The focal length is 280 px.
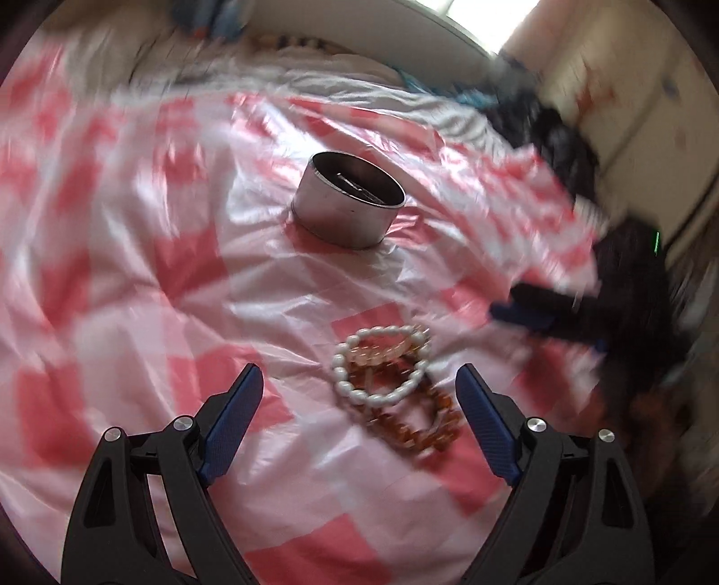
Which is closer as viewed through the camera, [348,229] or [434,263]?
[348,229]

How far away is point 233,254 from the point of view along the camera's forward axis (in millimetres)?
184

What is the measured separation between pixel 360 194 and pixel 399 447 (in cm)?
24.9

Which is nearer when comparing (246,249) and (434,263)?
(246,249)

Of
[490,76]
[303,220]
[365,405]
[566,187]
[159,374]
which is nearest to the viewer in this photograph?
[159,374]

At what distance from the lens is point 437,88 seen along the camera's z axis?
106.0 centimetres

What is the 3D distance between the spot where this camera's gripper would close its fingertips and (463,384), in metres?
0.05

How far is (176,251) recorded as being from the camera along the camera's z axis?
176 mm

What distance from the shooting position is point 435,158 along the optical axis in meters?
0.52

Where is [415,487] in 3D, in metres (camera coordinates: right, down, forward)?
(0.033, 0.109, 0.126)

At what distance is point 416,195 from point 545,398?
0.28 meters

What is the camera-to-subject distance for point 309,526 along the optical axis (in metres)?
0.09

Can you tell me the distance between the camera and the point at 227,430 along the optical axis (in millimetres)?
76

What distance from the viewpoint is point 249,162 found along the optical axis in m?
0.25

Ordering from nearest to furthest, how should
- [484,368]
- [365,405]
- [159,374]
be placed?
[159,374] < [365,405] < [484,368]

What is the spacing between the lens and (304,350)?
0.550 feet

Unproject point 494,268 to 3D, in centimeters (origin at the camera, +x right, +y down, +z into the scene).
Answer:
(17.5, -3.1, 32.0)

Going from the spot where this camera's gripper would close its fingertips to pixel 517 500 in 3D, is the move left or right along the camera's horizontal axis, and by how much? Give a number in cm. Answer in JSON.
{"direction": "right", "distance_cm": 3.6}

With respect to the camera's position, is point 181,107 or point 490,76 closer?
point 181,107

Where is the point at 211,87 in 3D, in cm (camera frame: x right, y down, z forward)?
(-28.3, -40.0, 37.3)

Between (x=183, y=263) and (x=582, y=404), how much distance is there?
40.3cm

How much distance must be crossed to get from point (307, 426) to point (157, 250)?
0.537 ft

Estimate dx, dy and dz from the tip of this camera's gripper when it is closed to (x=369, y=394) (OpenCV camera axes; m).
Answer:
(0.008, 0.027, 0.032)

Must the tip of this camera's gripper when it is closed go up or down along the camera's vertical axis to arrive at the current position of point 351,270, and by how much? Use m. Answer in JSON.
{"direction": "up", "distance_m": 0.053}

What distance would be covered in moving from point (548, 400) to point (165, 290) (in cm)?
34.2

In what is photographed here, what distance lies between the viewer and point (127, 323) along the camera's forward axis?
0.13 m

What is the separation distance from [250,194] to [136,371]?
17.8 cm
